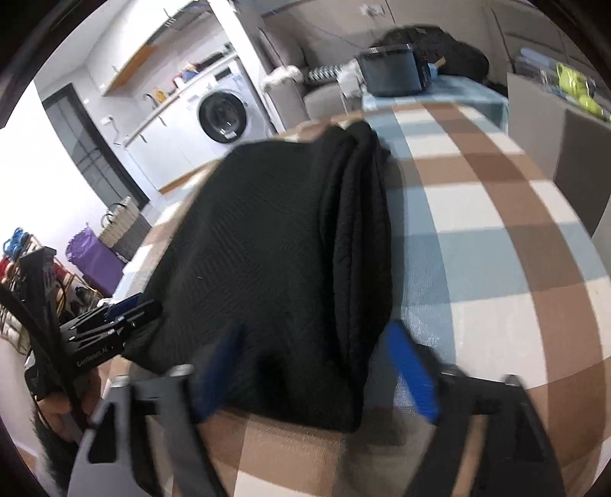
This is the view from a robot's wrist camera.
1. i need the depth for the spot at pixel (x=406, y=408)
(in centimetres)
The distance from the camera to the spot at pixel (x=406, y=408) is 10.8 centimetres.
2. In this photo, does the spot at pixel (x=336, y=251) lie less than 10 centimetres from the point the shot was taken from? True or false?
false
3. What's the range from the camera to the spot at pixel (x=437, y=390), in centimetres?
The estimated depth of the spot at pixel (x=437, y=390) from the camera is 6.4 centimetres.
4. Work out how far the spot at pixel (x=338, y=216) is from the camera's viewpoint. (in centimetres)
The depth of the spot at pixel (x=338, y=216) is 17.8 centimetres.
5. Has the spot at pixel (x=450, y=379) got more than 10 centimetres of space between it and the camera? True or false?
false
